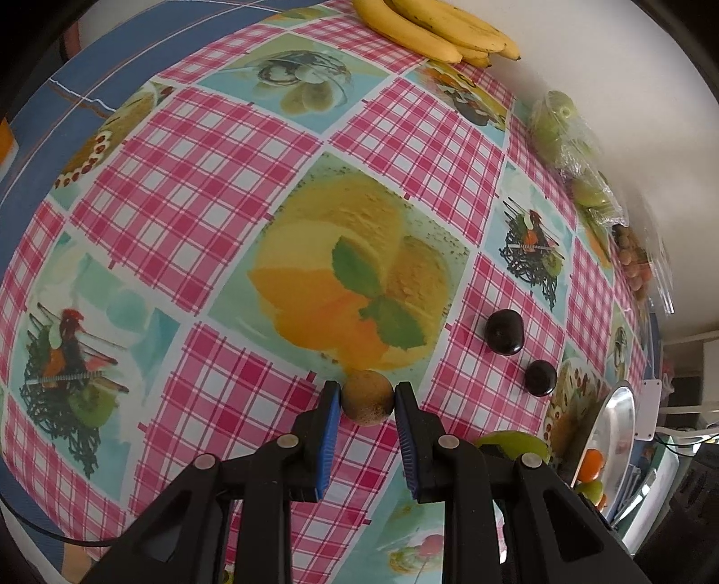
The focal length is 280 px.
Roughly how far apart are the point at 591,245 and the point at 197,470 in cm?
39.7

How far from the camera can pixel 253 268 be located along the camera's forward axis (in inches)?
4.82

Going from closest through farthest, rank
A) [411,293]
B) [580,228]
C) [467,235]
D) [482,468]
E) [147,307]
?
[482,468]
[147,307]
[411,293]
[467,235]
[580,228]

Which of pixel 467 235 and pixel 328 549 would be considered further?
pixel 467 235

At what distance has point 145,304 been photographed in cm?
10.1

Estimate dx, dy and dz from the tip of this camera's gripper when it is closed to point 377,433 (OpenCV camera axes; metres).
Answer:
(0.007, 0.025, 0.002)

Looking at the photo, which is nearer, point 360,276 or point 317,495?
point 317,495

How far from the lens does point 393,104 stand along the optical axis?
0.17 metres

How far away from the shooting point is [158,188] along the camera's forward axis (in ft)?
0.35

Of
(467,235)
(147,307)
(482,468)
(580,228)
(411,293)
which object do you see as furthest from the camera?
(580,228)

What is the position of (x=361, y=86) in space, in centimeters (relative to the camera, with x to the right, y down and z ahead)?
(-0.2, -17.7, 15.9)

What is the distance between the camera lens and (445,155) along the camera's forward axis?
17.5 cm

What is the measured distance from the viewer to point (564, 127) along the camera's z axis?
17.6 centimetres

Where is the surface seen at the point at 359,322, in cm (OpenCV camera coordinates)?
(-0.2, 0.3, 13.7)

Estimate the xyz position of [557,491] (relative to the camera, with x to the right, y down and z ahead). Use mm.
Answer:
(51, 47, 49)

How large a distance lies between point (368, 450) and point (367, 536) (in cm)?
5.8

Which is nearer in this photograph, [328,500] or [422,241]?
[328,500]

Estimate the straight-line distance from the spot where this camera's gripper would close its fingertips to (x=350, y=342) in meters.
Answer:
0.02

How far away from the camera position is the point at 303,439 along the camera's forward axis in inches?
3.06

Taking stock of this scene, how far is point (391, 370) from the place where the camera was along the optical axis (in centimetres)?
14.0

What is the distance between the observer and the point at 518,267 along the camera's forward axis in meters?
0.19

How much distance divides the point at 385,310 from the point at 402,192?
74 mm

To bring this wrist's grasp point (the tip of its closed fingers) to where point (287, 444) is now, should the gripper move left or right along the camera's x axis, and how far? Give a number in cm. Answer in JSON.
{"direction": "left", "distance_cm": 2.3}

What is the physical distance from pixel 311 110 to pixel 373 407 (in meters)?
0.18

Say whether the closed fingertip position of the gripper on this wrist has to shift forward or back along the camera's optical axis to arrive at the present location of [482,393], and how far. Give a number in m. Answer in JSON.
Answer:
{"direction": "forward", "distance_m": 0.029}

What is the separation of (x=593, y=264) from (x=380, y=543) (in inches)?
13.76

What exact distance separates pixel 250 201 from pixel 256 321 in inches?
2.48
